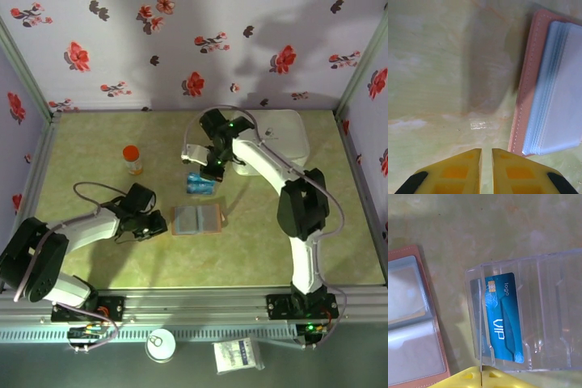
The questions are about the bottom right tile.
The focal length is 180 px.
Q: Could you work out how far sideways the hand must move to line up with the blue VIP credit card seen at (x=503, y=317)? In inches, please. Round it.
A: 1 in to the right
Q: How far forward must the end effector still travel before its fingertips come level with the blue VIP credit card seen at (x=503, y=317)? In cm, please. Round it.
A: Approximately 8 cm
